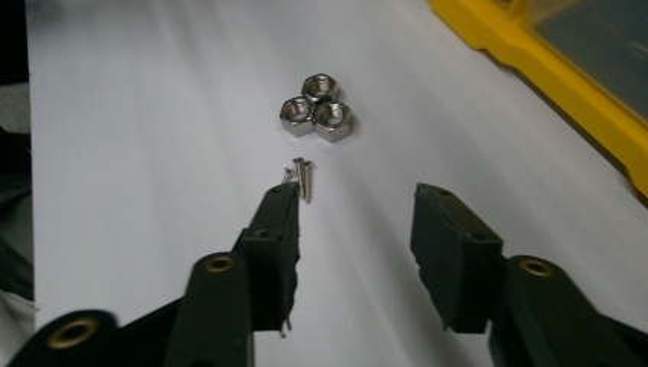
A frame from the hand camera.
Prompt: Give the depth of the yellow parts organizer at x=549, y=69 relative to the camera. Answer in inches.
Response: Approximately 6.8 in.

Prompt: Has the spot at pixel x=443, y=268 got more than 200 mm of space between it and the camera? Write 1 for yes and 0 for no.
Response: 0

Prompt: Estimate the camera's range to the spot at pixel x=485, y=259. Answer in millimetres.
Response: Approximately 71 mm.

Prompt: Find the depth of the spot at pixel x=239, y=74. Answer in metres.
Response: Approximately 0.241 m.

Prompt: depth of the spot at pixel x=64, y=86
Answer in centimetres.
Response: Approximately 26.4 cm.

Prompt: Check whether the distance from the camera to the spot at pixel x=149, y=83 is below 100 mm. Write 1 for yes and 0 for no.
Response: 0

